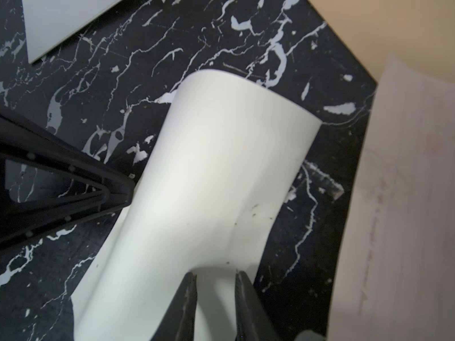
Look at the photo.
1. The lined peach letter sheet at <416, 281> — how much sideways and how much up or down to line up?
8.7 centimetres right and 1.2 centimetres up, then it's aligned.
